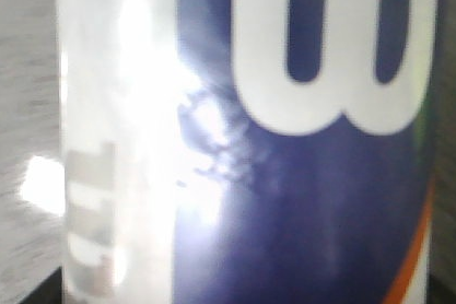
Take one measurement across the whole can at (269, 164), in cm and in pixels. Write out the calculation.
True size ≈ 6.1 cm
Endpoints: (65, 164), (432, 164)
Size in pixels = 432 − 65 = 367 px
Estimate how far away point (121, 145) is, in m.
0.080
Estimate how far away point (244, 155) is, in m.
0.078
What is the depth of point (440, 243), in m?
0.184
